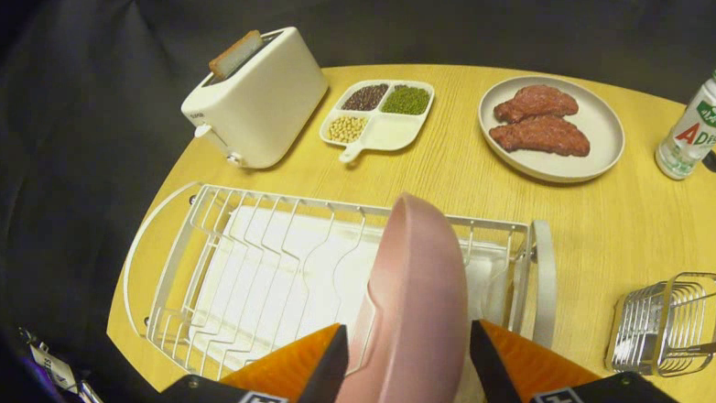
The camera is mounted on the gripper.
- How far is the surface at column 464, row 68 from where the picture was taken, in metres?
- Its depth is about 0.460m.
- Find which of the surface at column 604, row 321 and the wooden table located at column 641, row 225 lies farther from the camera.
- The wooden table located at column 641, row 225 is more distant.
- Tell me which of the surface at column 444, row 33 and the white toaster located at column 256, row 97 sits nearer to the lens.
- It looks like the white toaster located at column 256, row 97 is nearer.
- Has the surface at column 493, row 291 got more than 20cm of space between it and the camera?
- Yep
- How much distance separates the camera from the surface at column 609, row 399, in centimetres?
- Maybe 4.2cm.
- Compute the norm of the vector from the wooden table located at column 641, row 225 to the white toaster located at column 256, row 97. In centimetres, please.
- My estimate is 51.7cm.
